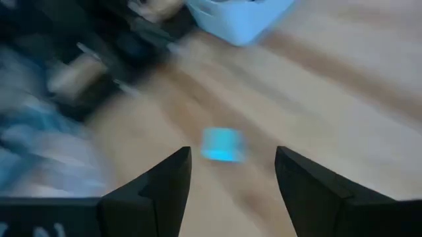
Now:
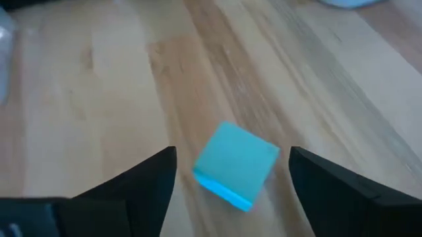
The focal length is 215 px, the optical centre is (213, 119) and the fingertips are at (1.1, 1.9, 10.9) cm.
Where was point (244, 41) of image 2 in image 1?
[206, 85]
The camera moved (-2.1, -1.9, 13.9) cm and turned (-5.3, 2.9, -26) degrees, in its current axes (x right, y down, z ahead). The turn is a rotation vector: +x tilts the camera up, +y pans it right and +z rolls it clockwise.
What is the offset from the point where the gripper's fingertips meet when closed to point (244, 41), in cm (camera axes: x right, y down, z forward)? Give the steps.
In image 1: (206, 85)
Lens distortion: small
With the camera's turn undone = (206, 85) rotated by (5.3, -2.9, 26) degrees = (216, 63)
Disparity in x = 216 − 244 = -28 px
Pixels from centre = 216 − 213 = 3 px
Depth = (focal length × move right − pixels from centre × move ahead) ÷ disparity = (215 × (-2.1) − 3 × 13.9) ÷ (-28) = (-451.5 − 41.7) ÷ (-28) = -493.2 ÷ (-28) = 17.6 cm
Right of the camera = (x − centre x) × depth ÷ focal length = (244 − 213) × 17.6 ÷ 215 = 2.5 cm
Down from the camera = (y − centre y) × depth ÷ focal length = (41 − 119) × 17.6 ÷ 215 = -6.4 cm
Offset = (right, down, depth) − fingertips = (2.5, -6.4, 17.6) − (1.1, 1.9, 10.9) = (1.4, -8.3, 6.7) cm
Would the fingertips close on that exact spot? no
